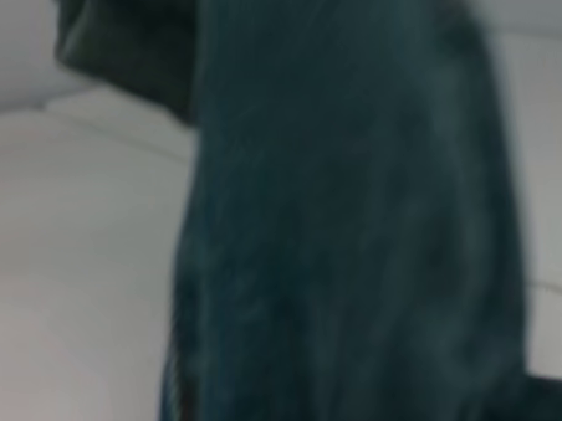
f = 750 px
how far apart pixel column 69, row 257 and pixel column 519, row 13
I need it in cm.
79.3

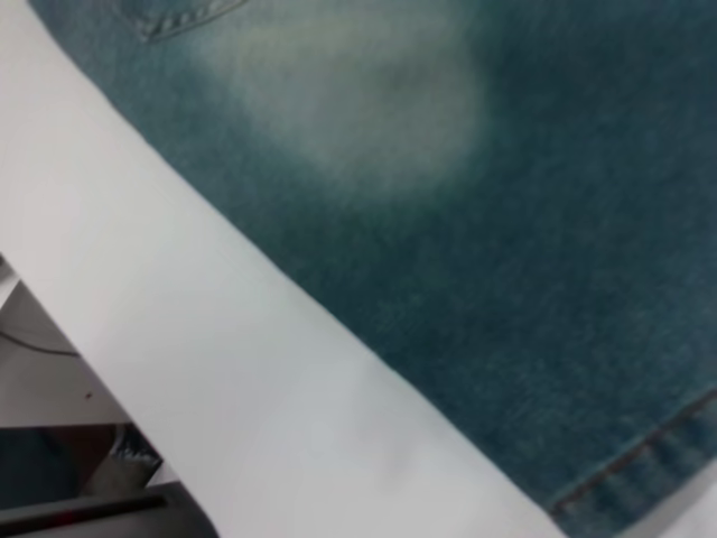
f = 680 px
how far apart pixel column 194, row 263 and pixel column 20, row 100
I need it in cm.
15.9

